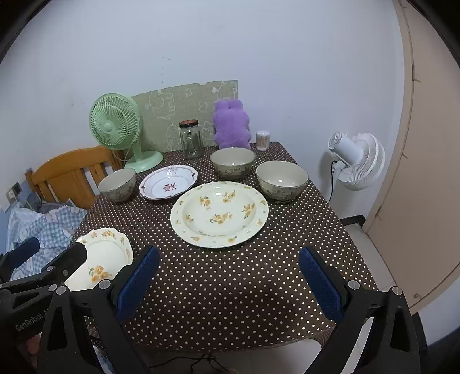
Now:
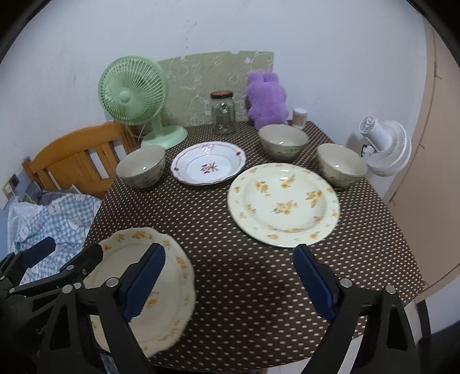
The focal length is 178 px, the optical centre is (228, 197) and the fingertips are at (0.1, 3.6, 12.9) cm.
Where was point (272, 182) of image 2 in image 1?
[215, 197]
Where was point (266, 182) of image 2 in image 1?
[209, 198]
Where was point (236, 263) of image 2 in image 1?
[169, 259]
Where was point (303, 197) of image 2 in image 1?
[240, 209]
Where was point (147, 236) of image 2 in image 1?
[111, 235]
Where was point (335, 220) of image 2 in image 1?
[259, 228]
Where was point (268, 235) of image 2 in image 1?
[191, 237]
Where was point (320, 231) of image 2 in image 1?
[238, 236]
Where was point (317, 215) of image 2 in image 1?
[245, 224]
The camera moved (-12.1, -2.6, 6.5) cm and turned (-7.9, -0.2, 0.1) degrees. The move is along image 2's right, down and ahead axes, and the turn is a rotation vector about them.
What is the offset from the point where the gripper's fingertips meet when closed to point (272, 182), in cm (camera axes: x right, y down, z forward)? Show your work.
Same point in image 1: (215, 197)
Lens distortion: small
With the camera's turn undone = (215, 197) rotated by (7.9, 0.2, -0.1) degrees = (215, 172)
Shift in x = 215 - 272 = -57 px
Pixels from centre = 215 - 228 = -13 px
Depth = (focal length × move right - pixels from centre × move ahead) / shift = (178 × (-12.1) - (-13) × 6.5) / (-57) = (-2153.8 - (-84.5)) / (-57) = -2069.3 / (-57) = 36.3 cm
Right of the camera ≈ 9.2 cm
Down from the camera ≈ -3.1 cm
From the fingertips = (right, down, depth) - fingertips = (9.2, -3.1, 36.3) - (0.1, 3.6, 12.9) = (9.1, -6.7, 23.4) cm
Would the fingertips close on that exact spot? no
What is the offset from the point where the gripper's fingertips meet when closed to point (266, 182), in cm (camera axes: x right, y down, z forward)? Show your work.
Same point in image 1: (209, 198)
Lens distortion: small
With the camera's turn undone = (209, 198) rotated by (7.9, 0.2, -0.1) degrees = (209, 173)
Shift in x = 209 - 266 = -57 px
Pixels from centre = 209 - 228 = -19 px
Depth = (focal length × move right - pixels from centre × move ahead) / shift = (178 × (-12.1) - (-19) × 6.5) / (-57) = (-2153.8 - (-123.5)) / (-57) = -2030.3 / (-57) = 35.6 cm
Right of the camera ≈ 7.8 cm
Down from the camera ≈ -2.9 cm
From the fingertips = (right, down, depth) - fingertips = (7.8, -2.9, 35.6) - (0.1, 3.6, 12.9) = (7.7, -6.5, 22.7) cm
Would the fingertips close on that exact spot? no
